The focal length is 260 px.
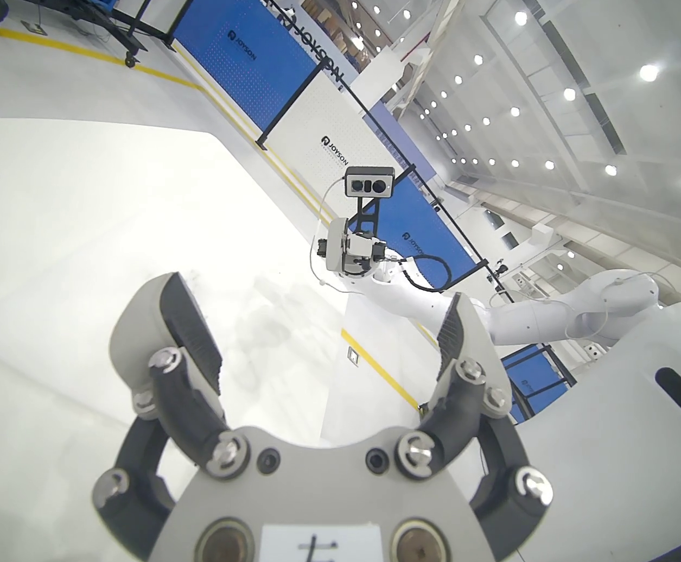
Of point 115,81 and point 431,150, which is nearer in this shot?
point 115,81

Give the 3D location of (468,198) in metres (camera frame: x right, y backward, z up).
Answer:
(3.050, -6.241, 1.963)

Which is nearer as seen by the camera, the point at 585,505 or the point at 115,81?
the point at 585,505

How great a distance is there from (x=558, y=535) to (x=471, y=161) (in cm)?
744.2

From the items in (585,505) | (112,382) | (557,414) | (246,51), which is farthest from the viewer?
(246,51)

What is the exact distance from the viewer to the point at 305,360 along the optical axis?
46.9cm

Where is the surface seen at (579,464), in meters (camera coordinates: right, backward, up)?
(0.304, -0.309, -0.233)

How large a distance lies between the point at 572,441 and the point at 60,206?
2.303 ft

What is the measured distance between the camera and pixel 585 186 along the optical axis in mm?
4527

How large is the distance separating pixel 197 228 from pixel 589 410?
647 mm

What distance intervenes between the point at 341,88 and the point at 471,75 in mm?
3707

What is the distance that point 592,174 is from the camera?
13.832 feet

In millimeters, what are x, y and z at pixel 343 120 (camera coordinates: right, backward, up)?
(36, -2733, 1710)

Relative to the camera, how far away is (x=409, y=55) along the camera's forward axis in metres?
4.560

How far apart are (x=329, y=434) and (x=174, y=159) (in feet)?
4.646

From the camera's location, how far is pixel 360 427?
1.615 m

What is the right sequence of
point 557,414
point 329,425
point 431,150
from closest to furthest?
1. point 557,414
2. point 329,425
3. point 431,150

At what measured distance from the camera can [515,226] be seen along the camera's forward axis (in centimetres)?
580.0

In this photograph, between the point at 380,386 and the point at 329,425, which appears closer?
the point at 329,425

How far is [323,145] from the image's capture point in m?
2.876

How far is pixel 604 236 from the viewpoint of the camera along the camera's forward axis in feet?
14.942

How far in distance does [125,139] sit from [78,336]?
0.358m

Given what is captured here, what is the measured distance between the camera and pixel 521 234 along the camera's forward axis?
5769 mm
